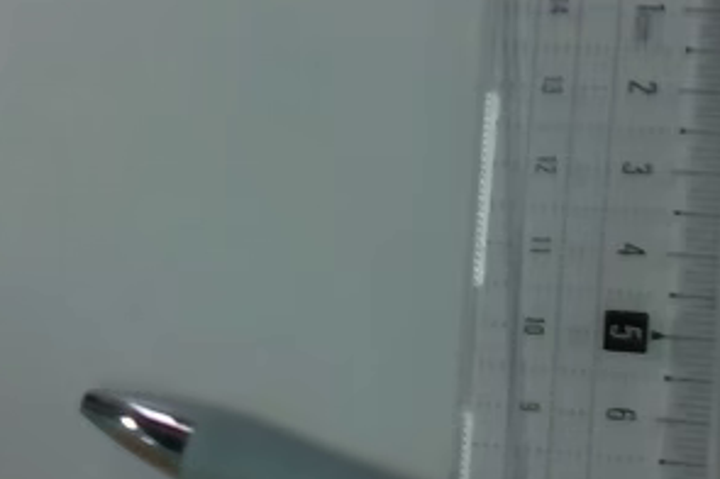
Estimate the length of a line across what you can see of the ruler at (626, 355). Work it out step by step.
Real size ≈ 3.0 cm
Opposite edges: (468, 345), (717, 362)
Apparent size = √((717 - 468)² + (362 - 345)²) = 250 px
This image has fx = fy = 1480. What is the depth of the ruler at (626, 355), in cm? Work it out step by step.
Depth = focal length · real size / apparent size = 1480 · 3.0 / 250 = 17.8 cm
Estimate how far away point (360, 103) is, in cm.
19.7
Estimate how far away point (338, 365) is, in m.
0.200
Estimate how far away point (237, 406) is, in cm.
20.3
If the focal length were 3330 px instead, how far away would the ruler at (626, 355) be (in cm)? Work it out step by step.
Depth = focal length · real size / apparent size = 3330 · 3.0 / 250 = 40.0 cm
